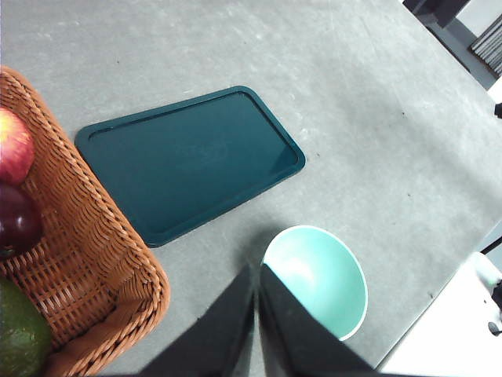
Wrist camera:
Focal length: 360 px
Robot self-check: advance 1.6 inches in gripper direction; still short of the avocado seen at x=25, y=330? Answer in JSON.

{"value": true}

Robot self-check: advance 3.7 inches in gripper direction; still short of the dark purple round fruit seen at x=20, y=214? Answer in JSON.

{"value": true}

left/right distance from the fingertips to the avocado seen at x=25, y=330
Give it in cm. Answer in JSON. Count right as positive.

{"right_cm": -16.6}

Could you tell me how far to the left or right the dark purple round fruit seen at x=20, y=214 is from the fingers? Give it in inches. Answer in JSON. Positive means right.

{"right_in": -7.4}

